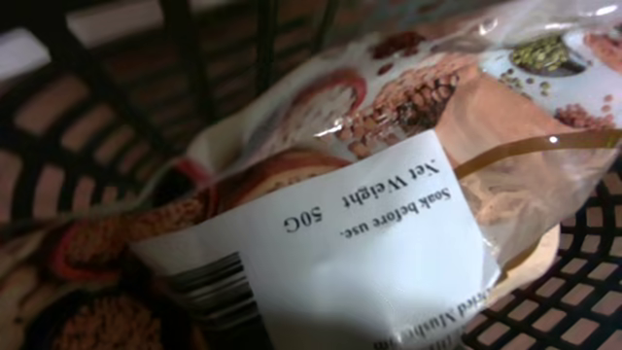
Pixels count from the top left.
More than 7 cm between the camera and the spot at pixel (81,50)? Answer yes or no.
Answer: yes
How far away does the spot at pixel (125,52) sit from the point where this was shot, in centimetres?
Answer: approximately 12 cm
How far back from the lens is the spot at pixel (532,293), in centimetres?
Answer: approximately 28 cm
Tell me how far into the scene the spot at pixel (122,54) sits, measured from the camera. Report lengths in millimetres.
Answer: approximately 118 mm
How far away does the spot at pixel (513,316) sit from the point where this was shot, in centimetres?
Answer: approximately 26 cm
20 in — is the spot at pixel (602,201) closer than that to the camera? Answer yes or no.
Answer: yes
